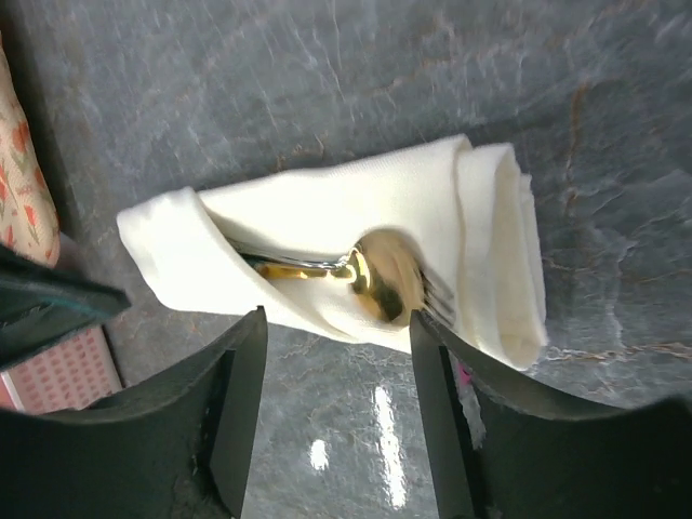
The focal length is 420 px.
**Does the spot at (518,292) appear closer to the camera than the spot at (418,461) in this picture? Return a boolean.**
true

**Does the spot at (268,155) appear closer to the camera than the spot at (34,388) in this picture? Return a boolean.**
true

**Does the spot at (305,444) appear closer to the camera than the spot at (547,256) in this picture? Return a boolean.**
false

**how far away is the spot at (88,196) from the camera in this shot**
Estimated at 389 mm.

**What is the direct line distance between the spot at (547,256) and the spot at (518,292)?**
About 24 mm apart.

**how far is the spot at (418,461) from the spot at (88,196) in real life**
It's about 363 mm.

